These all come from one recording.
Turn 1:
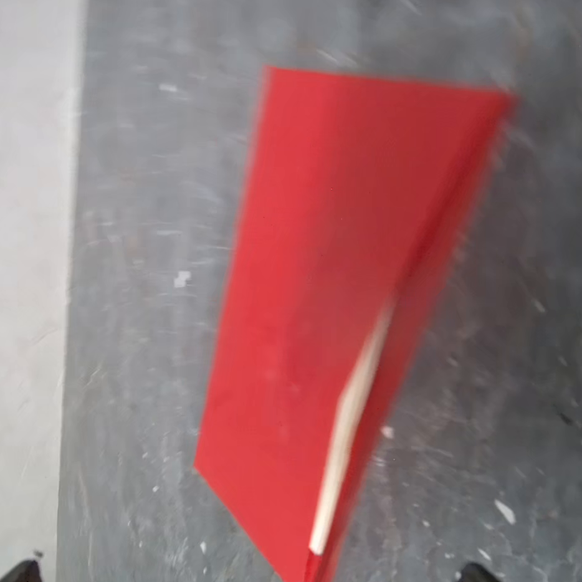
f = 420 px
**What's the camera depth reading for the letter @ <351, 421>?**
176 mm.

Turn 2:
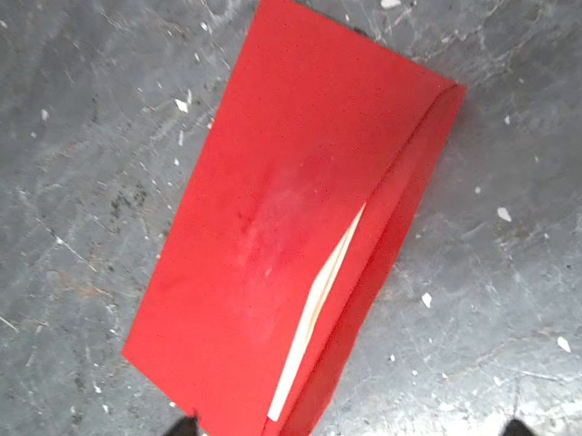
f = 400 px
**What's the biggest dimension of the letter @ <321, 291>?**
219 mm.

